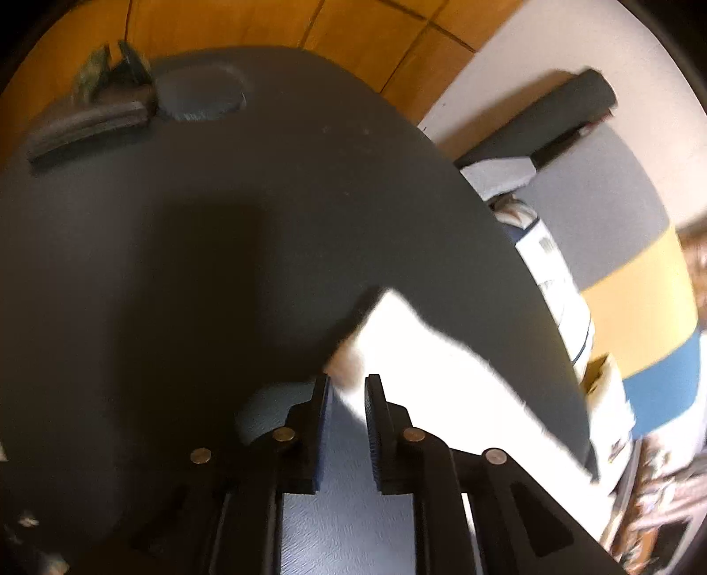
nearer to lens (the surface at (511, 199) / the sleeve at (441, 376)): sleeve at (441, 376)
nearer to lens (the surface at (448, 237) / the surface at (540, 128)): surface at (448, 237)
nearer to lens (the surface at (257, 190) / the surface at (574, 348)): surface at (257, 190)
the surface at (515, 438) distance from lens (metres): 0.194
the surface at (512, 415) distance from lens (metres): 0.201
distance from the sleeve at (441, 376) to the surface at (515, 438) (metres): 0.112
